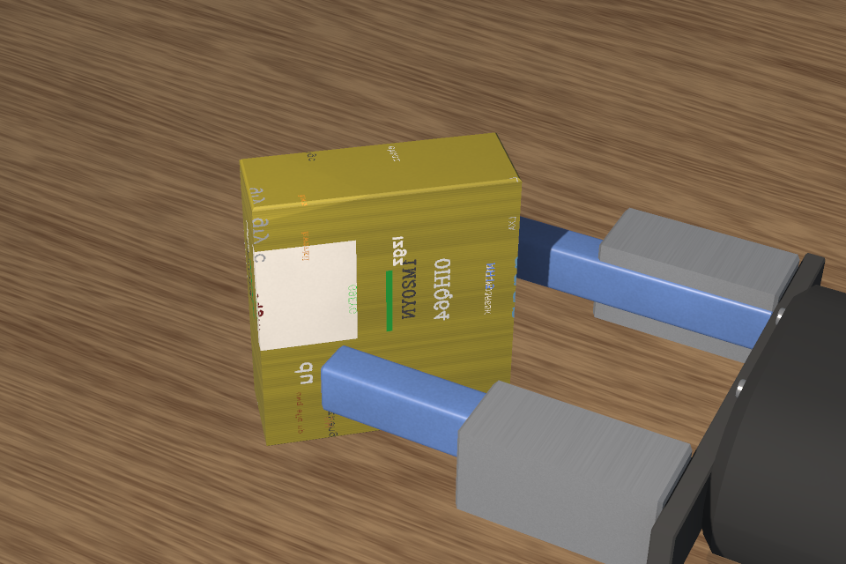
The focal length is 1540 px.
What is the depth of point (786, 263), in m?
0.44
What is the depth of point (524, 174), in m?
1.99
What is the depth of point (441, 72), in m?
2.10
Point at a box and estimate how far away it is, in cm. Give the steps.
Pixel: (378, 269)
Opposite edges: (249, 303), (516, 275)
Apparent size = √((516 − 249)² + (303 − 275)²) = 268 px
Real size ≈ 7.7 cm
Depth = focal length × real size / apparent size = 1540 × 7.7 / 268 = 44.2 cm
